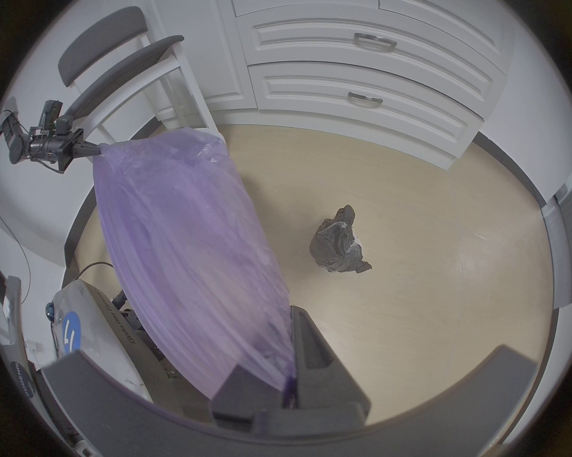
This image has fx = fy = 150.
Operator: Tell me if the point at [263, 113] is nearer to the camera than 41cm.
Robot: nope
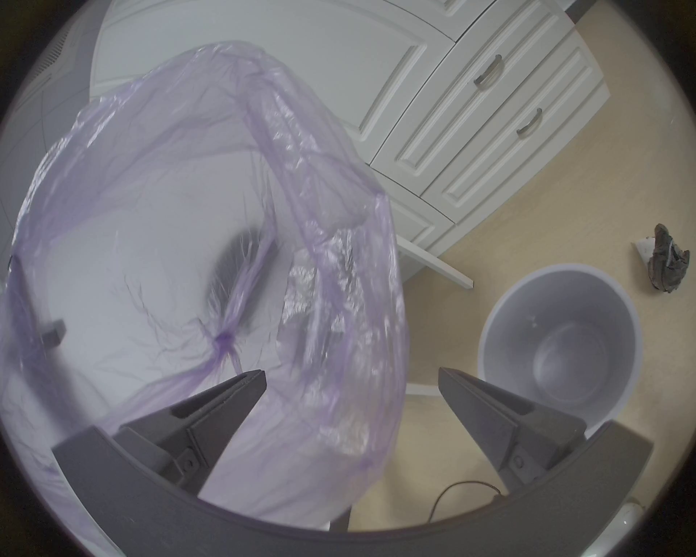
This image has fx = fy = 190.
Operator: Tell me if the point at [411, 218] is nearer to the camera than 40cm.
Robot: nope
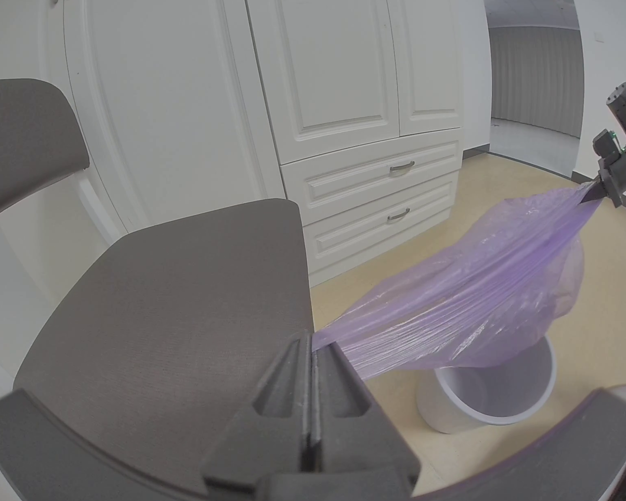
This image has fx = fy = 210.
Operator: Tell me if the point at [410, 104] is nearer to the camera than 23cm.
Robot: nope
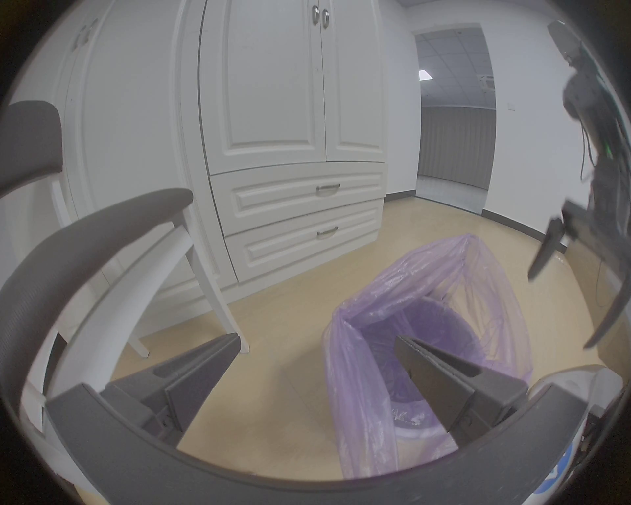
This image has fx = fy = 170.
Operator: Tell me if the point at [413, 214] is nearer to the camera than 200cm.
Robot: yep
